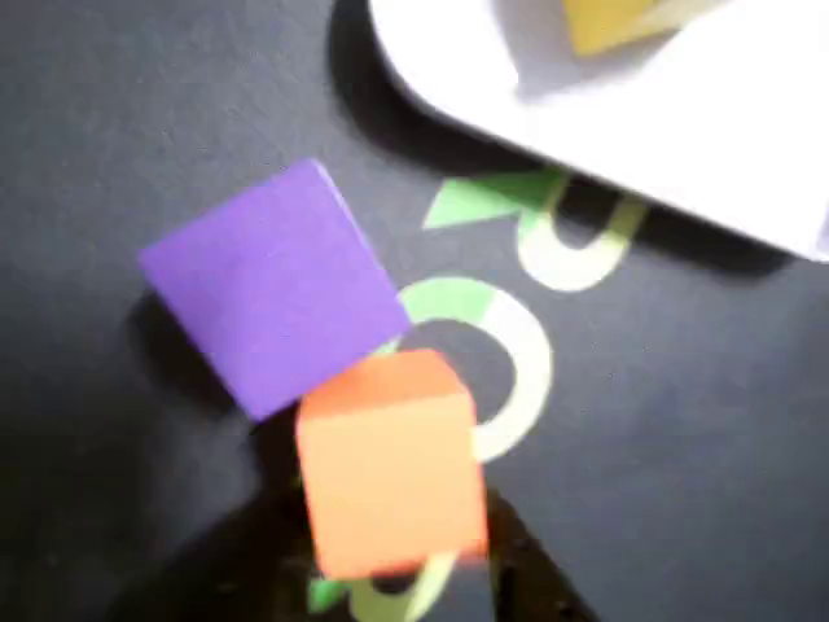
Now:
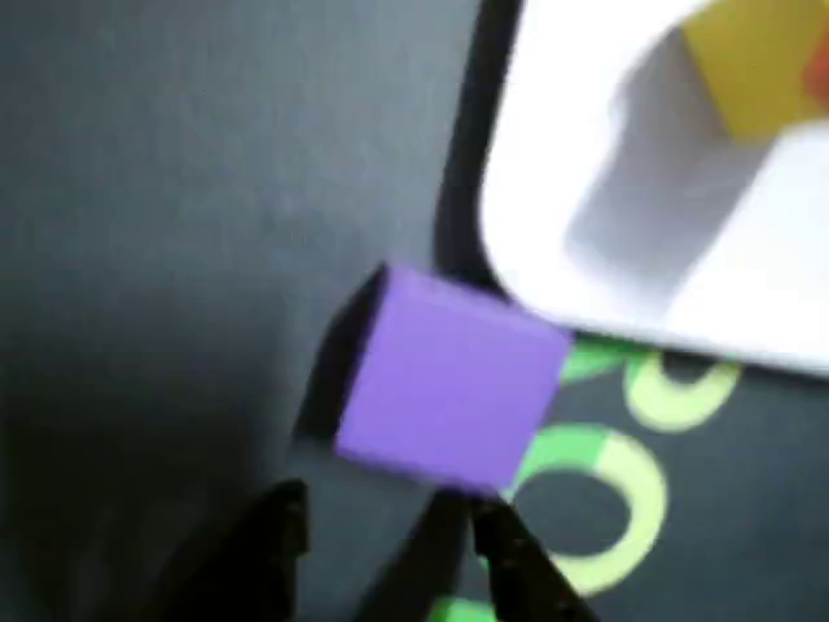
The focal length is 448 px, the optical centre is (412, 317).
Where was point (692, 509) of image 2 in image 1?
[575, 380]
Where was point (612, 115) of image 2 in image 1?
out of view
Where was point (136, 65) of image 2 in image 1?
out of view
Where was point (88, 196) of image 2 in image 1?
out of view
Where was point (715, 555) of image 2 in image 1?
[597, 432]
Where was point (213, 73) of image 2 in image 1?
out of view
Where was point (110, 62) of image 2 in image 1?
out of view
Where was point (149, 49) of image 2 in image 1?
out of view
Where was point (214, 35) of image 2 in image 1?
out of view
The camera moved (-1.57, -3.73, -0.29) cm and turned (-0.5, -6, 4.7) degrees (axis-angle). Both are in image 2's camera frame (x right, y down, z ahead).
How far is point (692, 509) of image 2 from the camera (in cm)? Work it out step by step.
Match in image 1: (575, 380)
Lens distortion: small
With the camera's turn undone = (575, 380) rotated by (0.5, 6, -4.7) degrees = (635, 363)
Parallax in y = 363 − 509 = -146 px
Pixels from centre = 363 − 317 = 46 px
Depth = (focal length × move down − pixels from centre × move ahead) / parallax = (448 × (-3.73) − 46 × (-0.29)) / (-146) = (-1671.04 − (-13.34)) / (-146) = -1657.7 / (-146) = 11.4 cm
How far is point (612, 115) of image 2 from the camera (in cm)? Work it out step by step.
Match in image 1: out of view, so can't triangulate
Estimated depth ≈ 9.3 cm
